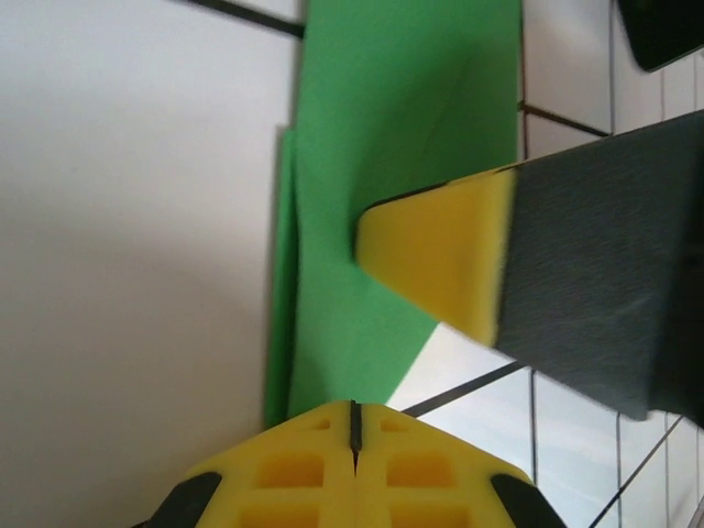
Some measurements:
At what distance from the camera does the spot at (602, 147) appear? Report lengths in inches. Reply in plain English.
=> 3 inches.
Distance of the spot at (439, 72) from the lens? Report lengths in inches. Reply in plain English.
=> Around 5 inches.
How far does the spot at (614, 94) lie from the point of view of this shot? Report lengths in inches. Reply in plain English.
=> Its depth is about 9 inches.
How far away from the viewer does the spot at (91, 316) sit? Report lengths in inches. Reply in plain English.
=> Roughly 3 inches.
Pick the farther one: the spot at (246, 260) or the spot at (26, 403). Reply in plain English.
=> The farther one is the spot at (246, 260).
